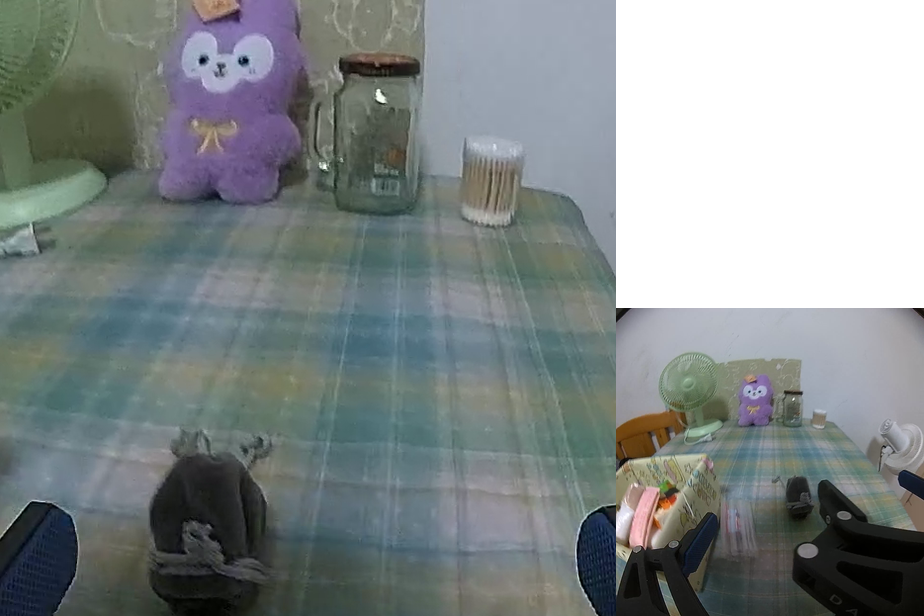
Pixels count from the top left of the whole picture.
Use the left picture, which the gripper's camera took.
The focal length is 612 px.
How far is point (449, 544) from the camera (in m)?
0.244
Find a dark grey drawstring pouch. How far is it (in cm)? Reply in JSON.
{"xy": [208, 541], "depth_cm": 19.2}
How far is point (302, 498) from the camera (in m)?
0.267
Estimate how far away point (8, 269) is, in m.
0.463
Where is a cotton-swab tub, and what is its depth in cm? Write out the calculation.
Pixel: (492, 181)
Edges: (460, 179), (521, 185)
Size in pixels = √((521 - 460)² + (185 - 179)²) = 61 px
Actual size ≈ 5.5 cm
Depth = focal length · actual size / size in pixels = 612 · 5.5 / 61 = 55.2 cm
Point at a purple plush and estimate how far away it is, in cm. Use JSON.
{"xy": [227, 102], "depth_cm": 53.1}
